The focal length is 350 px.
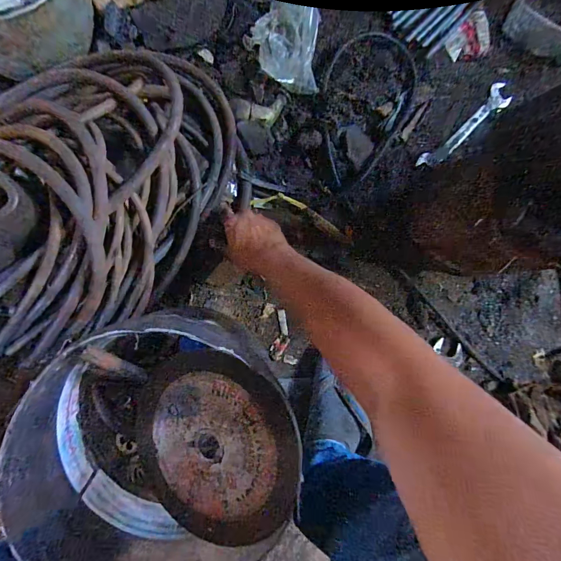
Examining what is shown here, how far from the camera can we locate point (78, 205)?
1.297ft

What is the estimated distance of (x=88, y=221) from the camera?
1.329 ft

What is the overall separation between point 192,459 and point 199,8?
695 millimetres

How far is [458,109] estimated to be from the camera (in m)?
0.647

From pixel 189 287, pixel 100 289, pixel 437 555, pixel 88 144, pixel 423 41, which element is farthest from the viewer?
pixel 423 41

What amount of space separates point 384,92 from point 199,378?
0.580 meters

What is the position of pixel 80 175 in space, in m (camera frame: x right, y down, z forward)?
(-0.227, -0.119, 0.397)

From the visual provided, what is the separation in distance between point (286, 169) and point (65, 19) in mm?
375

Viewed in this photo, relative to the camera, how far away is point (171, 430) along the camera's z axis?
0.380 metres

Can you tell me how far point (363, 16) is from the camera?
623 mm

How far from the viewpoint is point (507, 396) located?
62.0 centimetres

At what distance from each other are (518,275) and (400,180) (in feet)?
0.904

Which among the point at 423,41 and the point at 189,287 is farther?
the point at 423,41

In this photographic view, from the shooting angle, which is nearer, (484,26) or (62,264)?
(62,264)

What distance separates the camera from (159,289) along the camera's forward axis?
52.7cm

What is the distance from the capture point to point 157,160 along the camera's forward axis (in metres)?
0.435

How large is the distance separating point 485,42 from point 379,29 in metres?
0.212

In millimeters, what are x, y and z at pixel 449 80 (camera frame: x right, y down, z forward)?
(312, -370, 645)

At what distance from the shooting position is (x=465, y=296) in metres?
0.623

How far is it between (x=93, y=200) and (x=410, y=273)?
19.60 inches

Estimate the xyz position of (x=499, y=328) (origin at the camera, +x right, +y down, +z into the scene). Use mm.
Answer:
(398, 87, 635)

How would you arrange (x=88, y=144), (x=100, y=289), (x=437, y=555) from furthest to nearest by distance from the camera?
1. (x=100, y=289)
2. (x=88, y=144)
3. (x=437, y=555)

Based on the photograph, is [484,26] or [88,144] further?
[484,26]
